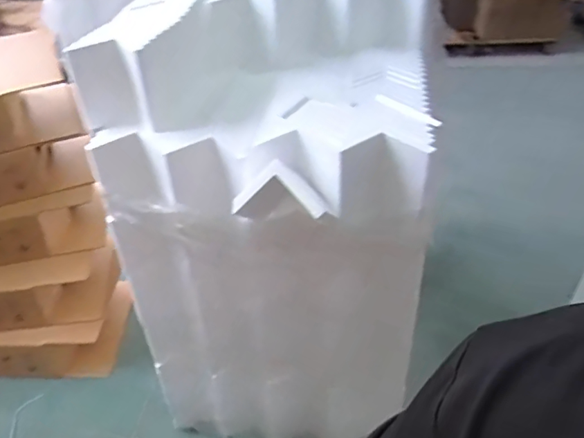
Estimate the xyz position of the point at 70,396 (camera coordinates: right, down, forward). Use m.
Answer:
(-0.813, 0.653, 1.766)

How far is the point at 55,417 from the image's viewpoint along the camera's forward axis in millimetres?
1677

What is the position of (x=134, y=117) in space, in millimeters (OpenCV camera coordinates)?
(-319, -205, 984)

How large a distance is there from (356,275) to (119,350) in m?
1.082

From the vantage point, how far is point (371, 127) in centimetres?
110.2

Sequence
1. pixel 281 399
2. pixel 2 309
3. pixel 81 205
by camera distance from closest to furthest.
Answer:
pixel 281 399, pixel 2 309, pixel 81 205

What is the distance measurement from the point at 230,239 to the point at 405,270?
378 mm

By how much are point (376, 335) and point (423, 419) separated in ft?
3.323

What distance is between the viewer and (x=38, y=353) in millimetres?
1646

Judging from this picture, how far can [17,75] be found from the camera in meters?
1.433

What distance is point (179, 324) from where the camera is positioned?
1.212 meters

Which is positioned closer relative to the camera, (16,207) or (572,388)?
(572,388)

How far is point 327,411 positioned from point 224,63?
1.008 m

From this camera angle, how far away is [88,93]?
3.140 feet

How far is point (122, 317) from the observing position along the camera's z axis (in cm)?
170.8

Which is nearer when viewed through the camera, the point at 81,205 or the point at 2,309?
the point at 2,309

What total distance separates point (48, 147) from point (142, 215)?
0.931m

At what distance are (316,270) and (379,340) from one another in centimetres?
29.1

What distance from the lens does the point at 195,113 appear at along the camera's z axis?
4.824 ft

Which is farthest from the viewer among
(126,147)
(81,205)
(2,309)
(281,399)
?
(81,205)

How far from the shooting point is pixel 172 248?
1034 millimetres

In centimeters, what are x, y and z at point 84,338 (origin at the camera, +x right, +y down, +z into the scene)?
(-71.7, 41.3, 165.9)
